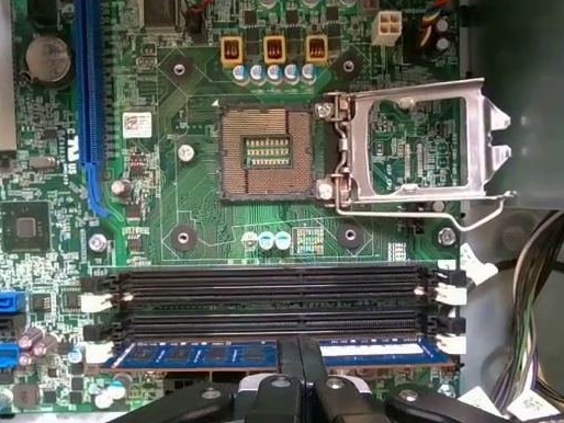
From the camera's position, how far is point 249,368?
0.172 m

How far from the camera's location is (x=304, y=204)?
196 millimetres

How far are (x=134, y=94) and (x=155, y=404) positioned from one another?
140mm

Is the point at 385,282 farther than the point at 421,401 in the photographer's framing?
Yes

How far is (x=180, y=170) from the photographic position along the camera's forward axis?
0.194m

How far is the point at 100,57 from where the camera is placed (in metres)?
0.188

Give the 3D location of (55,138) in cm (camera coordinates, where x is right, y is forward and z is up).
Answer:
(-10.2, 19.2, 3.3)

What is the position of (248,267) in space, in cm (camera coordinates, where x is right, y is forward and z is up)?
(-1.5, 19.0, -2.5)

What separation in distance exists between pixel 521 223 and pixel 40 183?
224 mm

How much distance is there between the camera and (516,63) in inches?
6.59

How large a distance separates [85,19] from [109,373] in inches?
5.97

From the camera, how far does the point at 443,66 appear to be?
0.196 m

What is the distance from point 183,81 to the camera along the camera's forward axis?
0.634 feet

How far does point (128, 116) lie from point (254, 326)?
0.109m

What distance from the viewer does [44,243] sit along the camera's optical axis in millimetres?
193

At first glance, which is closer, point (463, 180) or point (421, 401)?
point (421, 401)
